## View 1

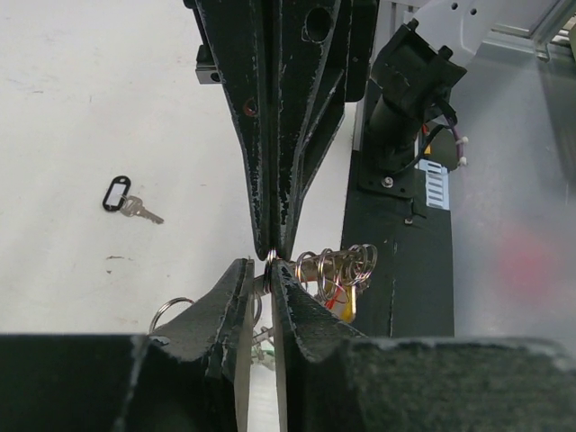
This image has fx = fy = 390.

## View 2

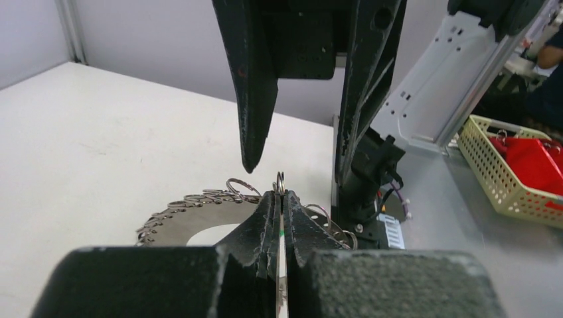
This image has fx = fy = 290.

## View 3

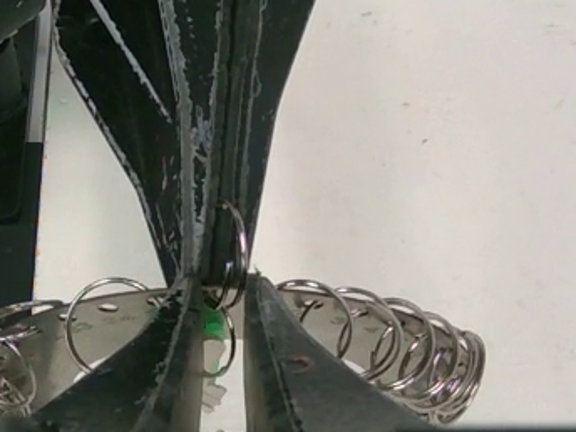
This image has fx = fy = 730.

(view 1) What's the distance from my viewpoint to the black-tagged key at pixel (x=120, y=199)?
~41.6 cm
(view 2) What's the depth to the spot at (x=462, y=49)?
~38.0 cm
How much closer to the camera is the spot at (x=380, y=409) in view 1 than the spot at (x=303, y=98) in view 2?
75.1 cm
